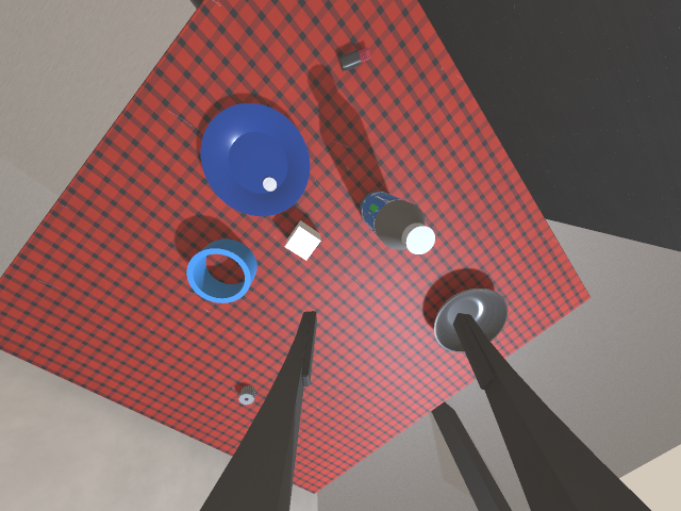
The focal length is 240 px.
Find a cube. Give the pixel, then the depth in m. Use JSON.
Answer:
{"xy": [303, 241], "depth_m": 0.378}

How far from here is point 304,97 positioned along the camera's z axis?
1.132 feet

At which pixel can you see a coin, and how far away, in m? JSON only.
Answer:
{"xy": [269, 184], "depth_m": 0.376}

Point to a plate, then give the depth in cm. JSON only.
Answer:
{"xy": [253, 158], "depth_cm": 36.2}

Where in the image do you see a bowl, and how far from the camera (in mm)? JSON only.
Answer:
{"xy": [476, 305], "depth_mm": 504}

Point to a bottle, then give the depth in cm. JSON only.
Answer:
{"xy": [397, 223], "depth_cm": 26.7}

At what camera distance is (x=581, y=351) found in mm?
1889

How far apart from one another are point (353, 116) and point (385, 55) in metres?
0.086

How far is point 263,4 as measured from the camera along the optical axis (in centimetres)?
30.5

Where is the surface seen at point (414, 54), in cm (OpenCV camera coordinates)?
(10.4, -28.1, 34.1)

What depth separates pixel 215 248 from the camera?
0.360 meters

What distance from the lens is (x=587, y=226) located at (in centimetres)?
64.7

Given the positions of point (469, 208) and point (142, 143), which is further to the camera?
point (469, 208)

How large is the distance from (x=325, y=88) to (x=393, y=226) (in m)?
0.230

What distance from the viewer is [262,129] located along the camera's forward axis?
34.8 cm

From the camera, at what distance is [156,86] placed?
1.060 ft

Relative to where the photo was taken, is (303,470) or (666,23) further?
(303,470)

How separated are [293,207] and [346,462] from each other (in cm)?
68.7

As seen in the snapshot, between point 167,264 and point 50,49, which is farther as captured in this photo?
point 50,49

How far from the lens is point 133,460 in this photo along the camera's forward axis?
0.461 meters

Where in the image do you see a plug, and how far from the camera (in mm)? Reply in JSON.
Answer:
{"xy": [354, 59], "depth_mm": 323}

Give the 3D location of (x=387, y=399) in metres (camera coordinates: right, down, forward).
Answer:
(0.113, 0.345, 0.582)

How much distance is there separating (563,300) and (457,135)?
0.441 m
